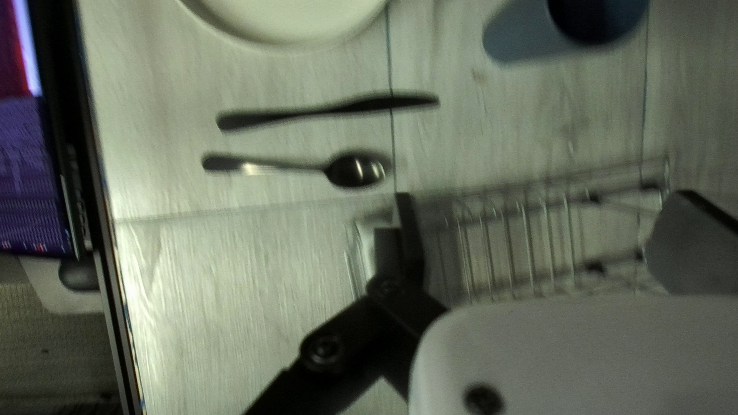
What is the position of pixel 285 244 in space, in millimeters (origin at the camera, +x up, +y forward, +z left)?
(-45, 466, 89)

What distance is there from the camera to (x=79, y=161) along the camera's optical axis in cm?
42.7

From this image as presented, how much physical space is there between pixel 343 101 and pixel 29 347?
1505 mm

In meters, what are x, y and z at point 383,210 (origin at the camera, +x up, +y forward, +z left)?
(-0.007, 0.475, -0.022)

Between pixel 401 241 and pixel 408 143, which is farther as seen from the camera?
pixel 408 143

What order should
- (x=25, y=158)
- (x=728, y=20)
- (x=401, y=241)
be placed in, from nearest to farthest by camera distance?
(x=401, y=241), (x=25, y=158), (x=728, y=20)

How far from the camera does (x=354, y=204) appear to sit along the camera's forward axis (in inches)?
18.47

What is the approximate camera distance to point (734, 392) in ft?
0.216

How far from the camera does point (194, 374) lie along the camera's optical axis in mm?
478

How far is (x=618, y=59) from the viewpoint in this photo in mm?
482

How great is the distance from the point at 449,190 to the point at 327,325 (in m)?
0.394

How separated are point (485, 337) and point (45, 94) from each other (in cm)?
47.8

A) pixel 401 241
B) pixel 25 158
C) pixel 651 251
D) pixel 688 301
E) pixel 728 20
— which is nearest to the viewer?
pixel 688 301

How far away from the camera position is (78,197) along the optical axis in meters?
0.426

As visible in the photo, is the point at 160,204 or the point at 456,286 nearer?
the point at 160,204

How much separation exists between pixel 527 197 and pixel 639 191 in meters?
0.147

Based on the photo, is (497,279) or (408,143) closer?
(408,143)

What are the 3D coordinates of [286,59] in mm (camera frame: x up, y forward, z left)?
(153, 436, 82)

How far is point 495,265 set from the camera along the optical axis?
50.2cm

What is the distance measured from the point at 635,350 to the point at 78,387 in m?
1.748

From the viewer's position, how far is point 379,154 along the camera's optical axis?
46.4 centimetres

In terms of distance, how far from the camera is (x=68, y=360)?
1.363 m

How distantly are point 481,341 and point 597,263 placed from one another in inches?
20.51
